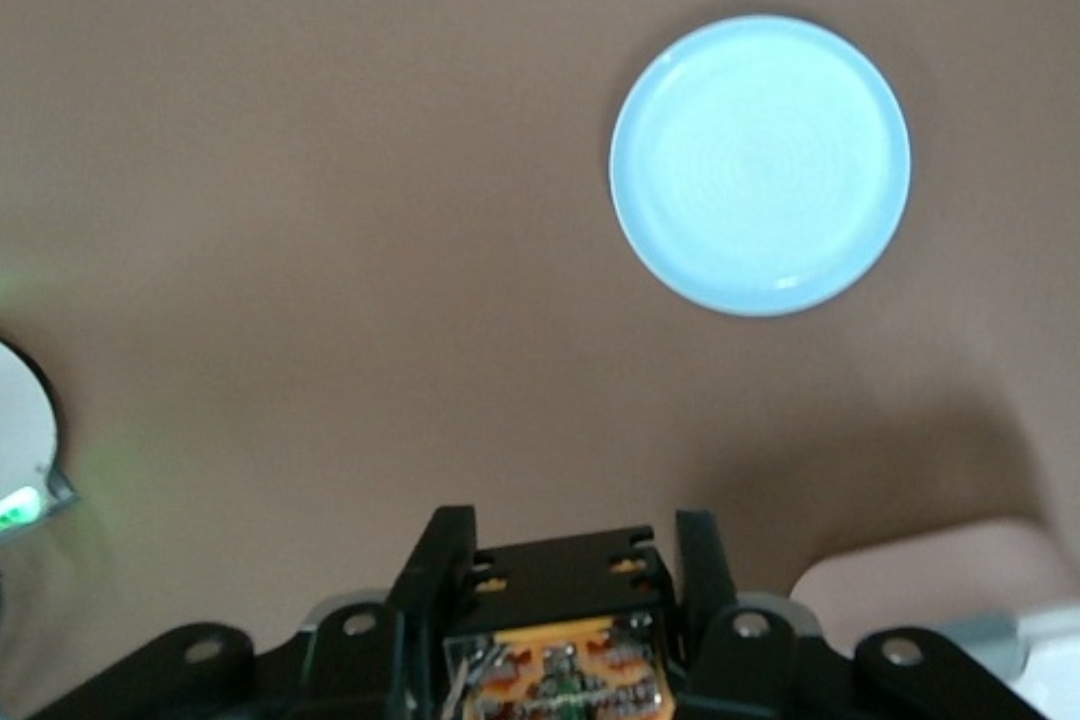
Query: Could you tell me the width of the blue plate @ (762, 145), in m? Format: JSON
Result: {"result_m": 0.186}
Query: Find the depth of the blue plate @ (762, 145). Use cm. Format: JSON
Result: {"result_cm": 53.9}
